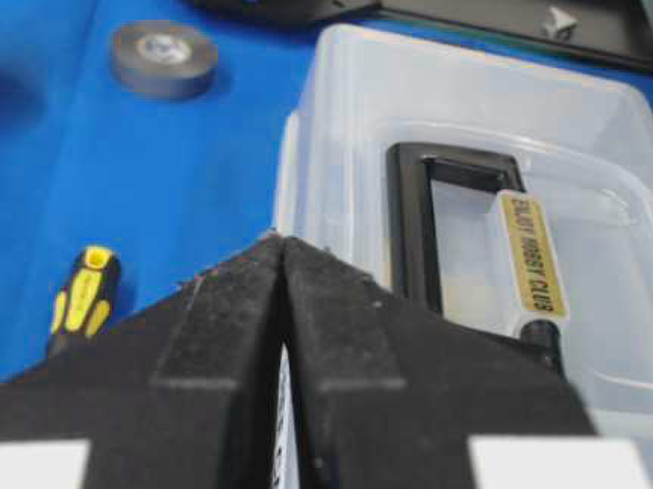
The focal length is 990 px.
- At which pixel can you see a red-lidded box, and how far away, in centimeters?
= No red-lidded box visible.
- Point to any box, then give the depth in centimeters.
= (517, 152), 49.6 cm
